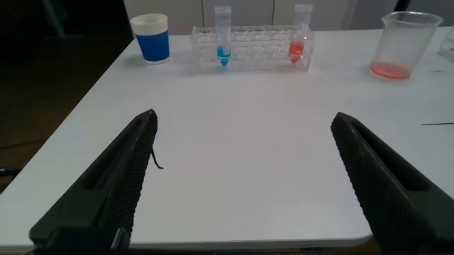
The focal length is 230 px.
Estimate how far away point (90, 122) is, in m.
0.37
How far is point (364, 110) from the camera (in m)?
0.37
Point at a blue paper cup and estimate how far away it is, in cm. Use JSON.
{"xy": [149, 24], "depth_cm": 45.6}
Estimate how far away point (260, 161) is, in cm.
29.4
